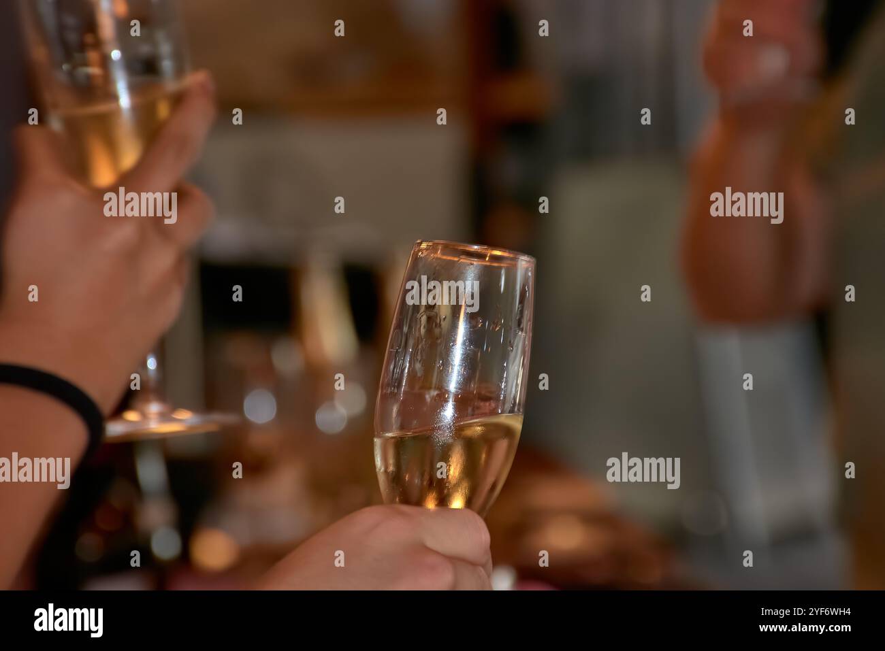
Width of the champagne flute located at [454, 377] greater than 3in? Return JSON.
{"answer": false}

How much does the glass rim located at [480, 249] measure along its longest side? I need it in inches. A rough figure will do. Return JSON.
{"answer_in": 2}

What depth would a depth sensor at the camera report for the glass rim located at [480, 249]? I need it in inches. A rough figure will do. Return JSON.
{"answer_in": 23}

